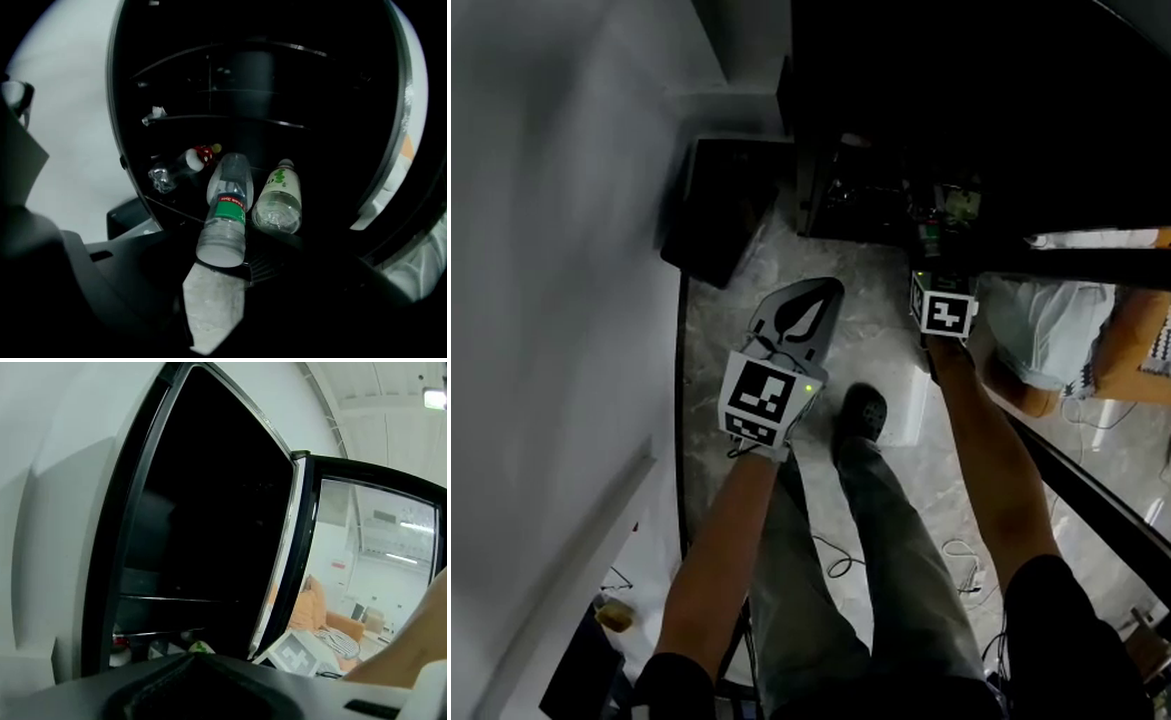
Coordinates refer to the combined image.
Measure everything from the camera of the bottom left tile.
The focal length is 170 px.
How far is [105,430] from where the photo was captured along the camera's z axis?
1.290 feet

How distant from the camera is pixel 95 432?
0.374m

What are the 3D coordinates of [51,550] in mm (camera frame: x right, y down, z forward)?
(-457, 7, 316)

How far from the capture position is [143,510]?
1.501 feet

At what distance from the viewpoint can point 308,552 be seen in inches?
14.64

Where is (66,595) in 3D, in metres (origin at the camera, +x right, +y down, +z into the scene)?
(-0.451, 0.144, 0.341)

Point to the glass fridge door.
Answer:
(378, 568)

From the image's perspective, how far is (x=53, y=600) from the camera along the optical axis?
1.028 feet

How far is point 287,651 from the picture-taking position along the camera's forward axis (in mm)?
180

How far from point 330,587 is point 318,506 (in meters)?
2.231

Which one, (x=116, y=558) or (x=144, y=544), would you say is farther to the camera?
(x=144, y=544)

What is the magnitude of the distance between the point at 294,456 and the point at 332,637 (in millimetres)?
1516

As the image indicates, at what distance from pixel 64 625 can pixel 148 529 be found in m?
0.409

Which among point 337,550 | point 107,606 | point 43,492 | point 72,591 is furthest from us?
point 337,550

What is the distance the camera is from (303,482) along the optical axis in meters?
0.391

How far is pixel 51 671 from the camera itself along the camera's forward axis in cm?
21.7

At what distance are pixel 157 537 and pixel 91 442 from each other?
0.353m

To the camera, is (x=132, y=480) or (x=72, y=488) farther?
(x=72, y=488)
